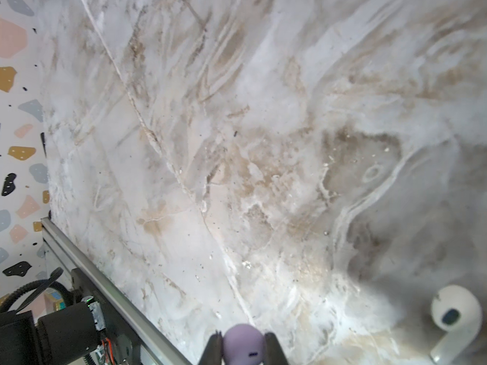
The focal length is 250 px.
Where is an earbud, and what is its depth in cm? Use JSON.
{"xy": [457, 314], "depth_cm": 8.3}
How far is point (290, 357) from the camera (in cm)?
14.8
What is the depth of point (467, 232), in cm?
9.1
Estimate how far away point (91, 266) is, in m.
0.363
